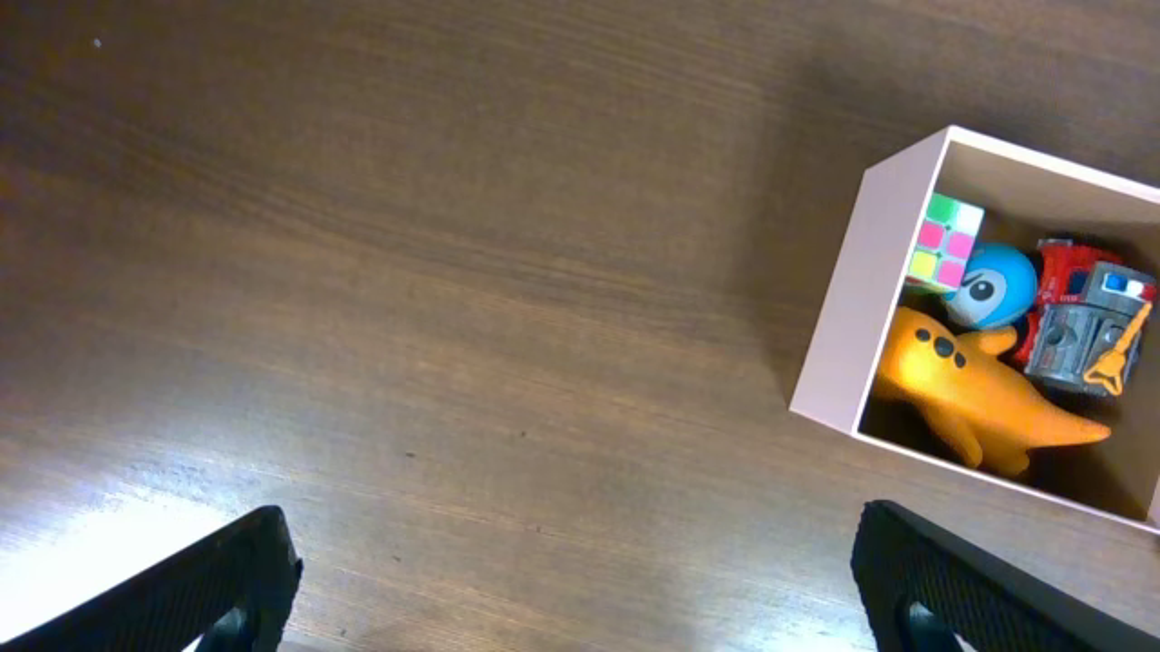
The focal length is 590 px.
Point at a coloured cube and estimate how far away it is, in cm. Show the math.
Pixel: (952, 220)
Endpoints: (929, 288), (958, 200)
Size in pixels = √((958 − 929)² + (288 − 200)²) = 93 px
True size ≈ 6.0 cm
Distance from the camera = focal length × true size ÷ size in pixels = 590 × 6.0 ÷ 93 = 38.1 cm
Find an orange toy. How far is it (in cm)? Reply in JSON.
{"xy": [988, 415], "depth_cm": 36.6}
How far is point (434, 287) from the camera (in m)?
0.436
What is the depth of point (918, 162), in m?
0.354
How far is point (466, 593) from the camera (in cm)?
43.5
